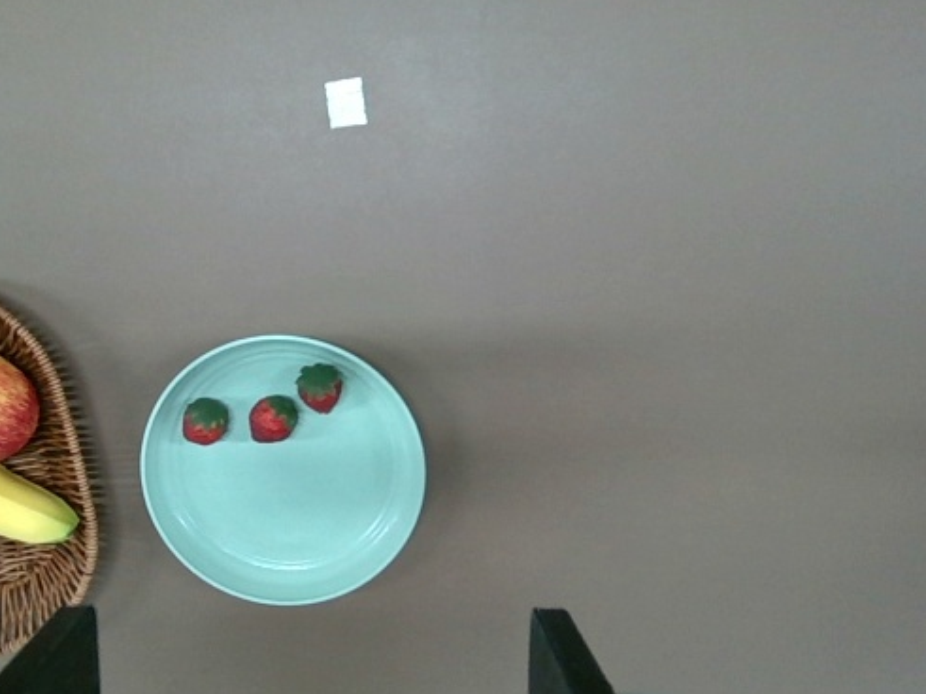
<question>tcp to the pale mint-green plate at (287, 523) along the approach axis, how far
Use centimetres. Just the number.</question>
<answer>36.4</answer>
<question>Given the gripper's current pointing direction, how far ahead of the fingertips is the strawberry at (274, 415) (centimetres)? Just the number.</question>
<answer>32.6</answer>
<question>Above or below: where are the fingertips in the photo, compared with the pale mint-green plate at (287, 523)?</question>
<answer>below</answer>
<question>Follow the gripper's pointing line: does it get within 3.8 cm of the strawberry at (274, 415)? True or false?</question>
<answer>false</answer>
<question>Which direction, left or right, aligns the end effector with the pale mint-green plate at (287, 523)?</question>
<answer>left</answer>
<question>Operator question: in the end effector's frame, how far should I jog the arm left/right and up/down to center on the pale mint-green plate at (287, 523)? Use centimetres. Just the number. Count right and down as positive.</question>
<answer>-4.5, 9.9</answer>
